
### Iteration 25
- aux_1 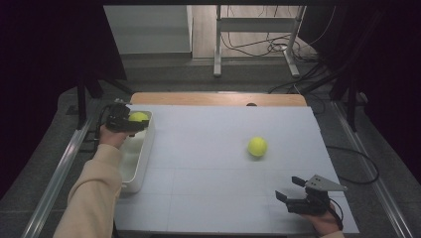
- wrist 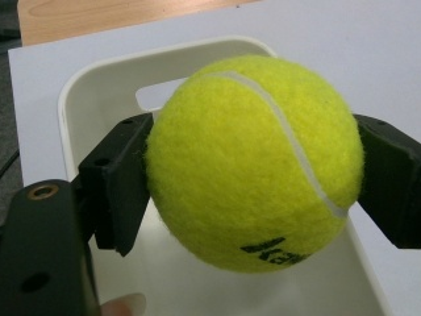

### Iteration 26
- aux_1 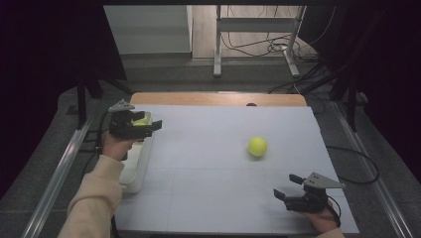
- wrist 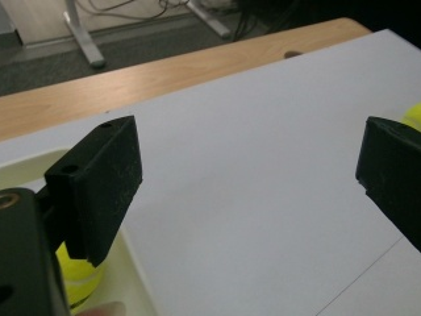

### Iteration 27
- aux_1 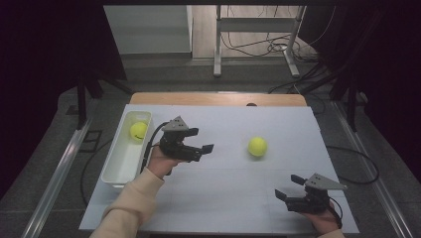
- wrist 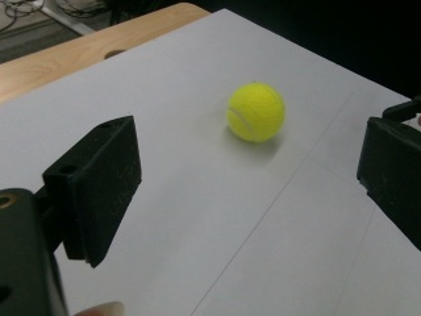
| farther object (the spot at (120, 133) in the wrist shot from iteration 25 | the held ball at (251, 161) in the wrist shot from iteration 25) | The spot at (120, 133) in the wrist shot from iteration 25 |
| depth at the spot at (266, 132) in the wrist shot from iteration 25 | 7.2 cm |
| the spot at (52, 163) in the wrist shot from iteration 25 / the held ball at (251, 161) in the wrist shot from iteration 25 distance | 19.0 cm |
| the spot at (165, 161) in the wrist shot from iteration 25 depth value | 8.5 cm |
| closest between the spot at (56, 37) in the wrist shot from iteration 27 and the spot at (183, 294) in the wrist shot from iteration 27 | The spot at (183, 294) in the wrist shot from iteration 27 |
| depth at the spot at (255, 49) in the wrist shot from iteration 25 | 13.5 cm |
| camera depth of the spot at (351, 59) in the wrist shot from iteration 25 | 24.9 cm |
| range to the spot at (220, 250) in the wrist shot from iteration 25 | 8.2 cm |
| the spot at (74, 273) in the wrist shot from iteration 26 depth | 18.3 cm |
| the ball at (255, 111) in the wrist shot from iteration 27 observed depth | 29.3 cm |
